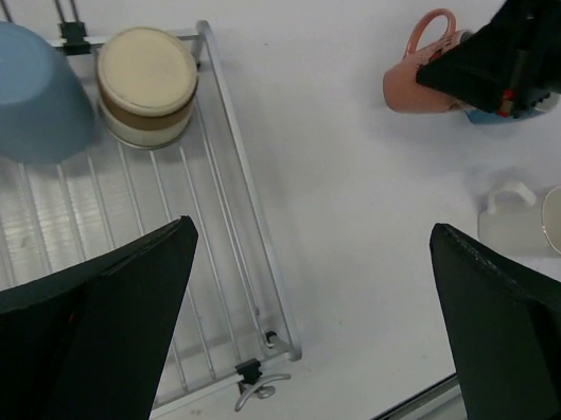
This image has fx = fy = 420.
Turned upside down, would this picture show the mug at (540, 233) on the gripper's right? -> no
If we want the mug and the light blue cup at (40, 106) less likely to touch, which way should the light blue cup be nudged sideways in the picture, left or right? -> left
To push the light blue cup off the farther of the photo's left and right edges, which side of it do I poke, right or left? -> left
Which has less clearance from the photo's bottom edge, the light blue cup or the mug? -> the mug
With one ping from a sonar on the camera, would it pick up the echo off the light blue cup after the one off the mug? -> no
